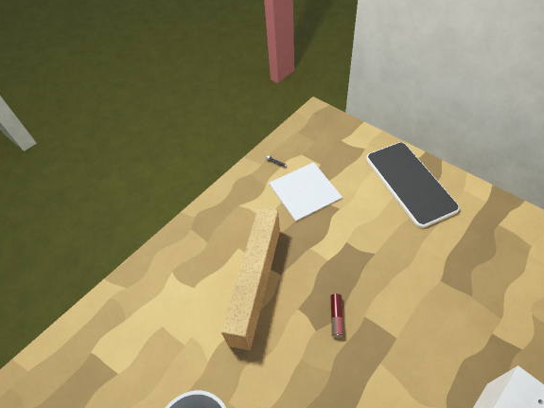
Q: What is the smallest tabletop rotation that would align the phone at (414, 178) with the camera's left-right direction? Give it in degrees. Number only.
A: 67
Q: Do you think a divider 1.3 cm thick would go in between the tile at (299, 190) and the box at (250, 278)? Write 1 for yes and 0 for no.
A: 1
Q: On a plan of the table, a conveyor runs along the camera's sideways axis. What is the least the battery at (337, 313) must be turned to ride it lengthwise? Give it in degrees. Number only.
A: 87
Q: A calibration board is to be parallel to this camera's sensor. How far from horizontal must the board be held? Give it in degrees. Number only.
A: 36
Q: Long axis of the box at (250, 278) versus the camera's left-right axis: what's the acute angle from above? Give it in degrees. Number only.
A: 77
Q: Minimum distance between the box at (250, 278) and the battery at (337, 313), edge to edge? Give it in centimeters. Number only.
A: 8.3
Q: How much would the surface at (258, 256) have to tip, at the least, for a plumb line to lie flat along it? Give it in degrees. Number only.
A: 90
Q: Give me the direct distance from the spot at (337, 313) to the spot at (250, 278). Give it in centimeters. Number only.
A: 11.2
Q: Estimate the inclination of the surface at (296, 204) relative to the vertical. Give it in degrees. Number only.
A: 90
